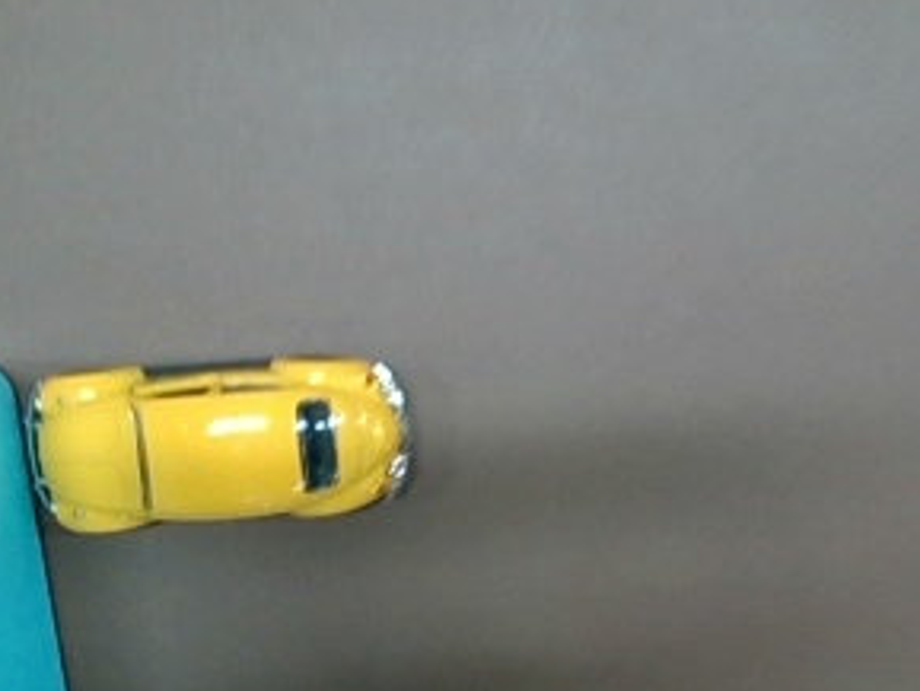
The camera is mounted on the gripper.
If the camera pans left, will the yellow beetle car drift toward the middle of the frame? -> yes
Which half of the photo would you search to find the yellow beetle car, right or left? -> left
